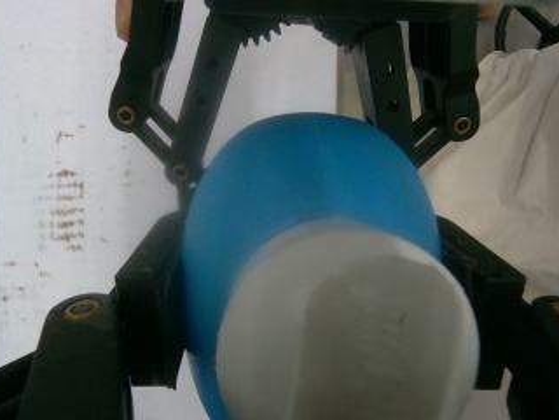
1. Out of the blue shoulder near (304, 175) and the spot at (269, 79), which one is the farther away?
The spot at (269, 79)
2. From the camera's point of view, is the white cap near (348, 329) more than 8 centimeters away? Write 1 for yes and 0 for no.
0
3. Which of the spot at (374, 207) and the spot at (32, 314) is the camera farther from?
The spot at (32, 314)
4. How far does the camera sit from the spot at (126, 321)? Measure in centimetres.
7.0 centimeters
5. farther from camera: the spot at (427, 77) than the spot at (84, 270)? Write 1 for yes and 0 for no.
0
